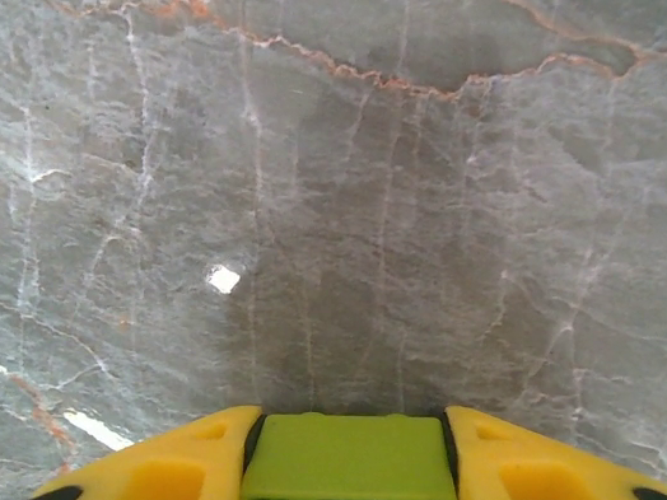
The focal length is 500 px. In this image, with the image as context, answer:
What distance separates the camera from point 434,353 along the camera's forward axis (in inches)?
3.52

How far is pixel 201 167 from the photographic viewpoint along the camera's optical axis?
3.39 inches

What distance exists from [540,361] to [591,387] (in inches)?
0.41

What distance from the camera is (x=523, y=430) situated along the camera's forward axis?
0.079 meters

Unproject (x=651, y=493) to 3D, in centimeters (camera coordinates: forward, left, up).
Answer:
(6.0, -4.0, -3.0)

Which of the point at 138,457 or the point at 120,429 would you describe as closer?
the point at 138,457

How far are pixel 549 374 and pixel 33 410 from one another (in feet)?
0.339

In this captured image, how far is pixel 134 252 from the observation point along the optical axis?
92 millimetres

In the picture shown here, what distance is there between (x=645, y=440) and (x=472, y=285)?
44 millimetres

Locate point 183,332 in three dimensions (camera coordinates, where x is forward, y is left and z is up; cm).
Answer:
(9.6, 2.8, -1.6)

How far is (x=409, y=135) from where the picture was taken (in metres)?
0.080

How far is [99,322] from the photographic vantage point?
9.8 cm

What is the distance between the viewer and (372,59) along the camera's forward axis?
77 millimetres

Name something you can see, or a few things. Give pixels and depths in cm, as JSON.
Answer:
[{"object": "light green lego", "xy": [349, 468], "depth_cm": 7.6}]

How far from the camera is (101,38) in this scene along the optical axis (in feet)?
0.270

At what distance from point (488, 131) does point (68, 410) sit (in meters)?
0.099
